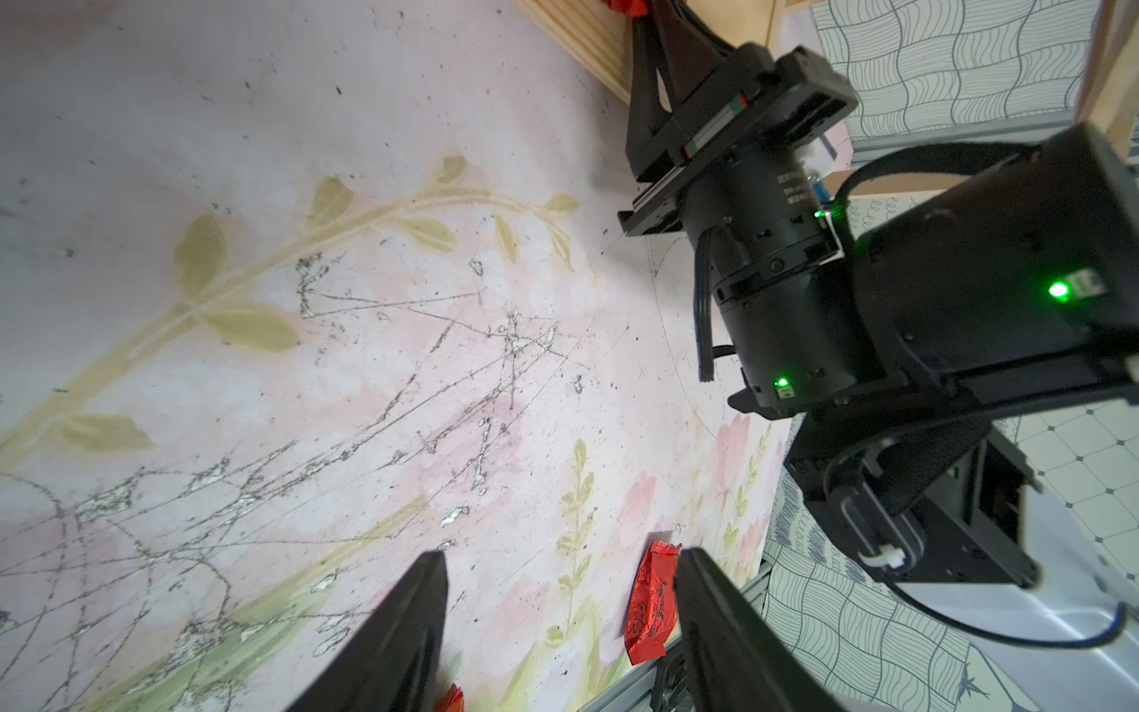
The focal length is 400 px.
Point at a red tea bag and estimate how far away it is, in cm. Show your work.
Pixel: (650, 624)
Endpoints: (645, 661), (663, 542)
Size in the image = sqrt((663 - 645)^2 + (661 - 542)^2) = 120 px
Actual size: about 11.0 cm
Distance = focal length * actual size / size in the image = 400 * 11.0 / 120 = 36.7 cm
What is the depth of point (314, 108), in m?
0.149
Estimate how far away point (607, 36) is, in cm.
21.4
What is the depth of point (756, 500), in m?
0.616
